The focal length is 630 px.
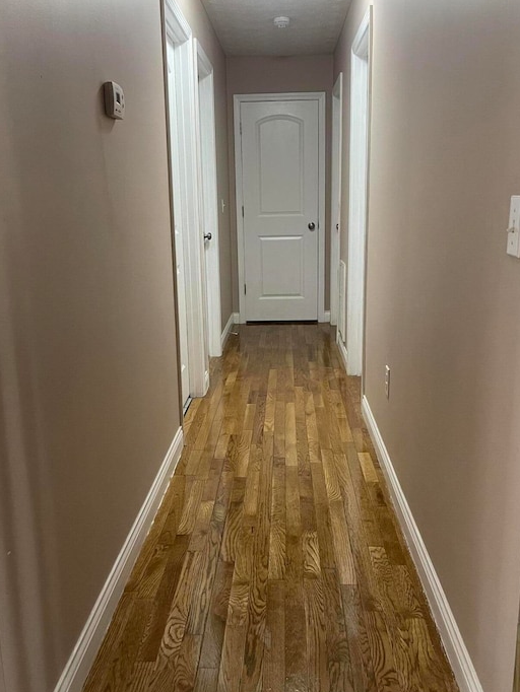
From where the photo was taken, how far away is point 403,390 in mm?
2352

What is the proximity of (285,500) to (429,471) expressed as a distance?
31.1 inches

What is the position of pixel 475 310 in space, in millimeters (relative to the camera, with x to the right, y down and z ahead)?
(492, -80, 1454)

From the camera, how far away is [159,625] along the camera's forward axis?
6.01 feet

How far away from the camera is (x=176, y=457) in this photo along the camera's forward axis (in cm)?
292

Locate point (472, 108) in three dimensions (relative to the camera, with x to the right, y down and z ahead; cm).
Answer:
(49, -55, 146)

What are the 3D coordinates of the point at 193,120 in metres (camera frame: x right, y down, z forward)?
(-0.37, -1.26, 3.52)

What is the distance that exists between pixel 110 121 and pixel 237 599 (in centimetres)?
151

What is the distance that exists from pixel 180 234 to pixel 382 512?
1.92 metres

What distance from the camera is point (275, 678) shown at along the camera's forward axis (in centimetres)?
162

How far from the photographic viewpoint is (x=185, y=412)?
11.8 ft

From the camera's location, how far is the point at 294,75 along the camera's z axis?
550 cm

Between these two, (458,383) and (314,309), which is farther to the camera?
(314,309)

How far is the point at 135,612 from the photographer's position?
6.19 feet

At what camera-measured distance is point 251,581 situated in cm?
204

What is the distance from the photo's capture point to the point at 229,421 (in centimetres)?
346

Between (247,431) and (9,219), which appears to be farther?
(247,431)

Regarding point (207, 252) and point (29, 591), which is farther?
point (207, 252)

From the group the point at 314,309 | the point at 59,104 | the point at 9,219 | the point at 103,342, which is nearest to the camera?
the point at 9,219

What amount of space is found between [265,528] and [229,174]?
3.98 m

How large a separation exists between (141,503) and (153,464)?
24 cm

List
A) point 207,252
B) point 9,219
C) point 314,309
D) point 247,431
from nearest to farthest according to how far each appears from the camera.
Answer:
point 9,219, point 247,431, point 207,252, point 314,309

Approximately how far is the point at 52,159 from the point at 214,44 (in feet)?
12.1
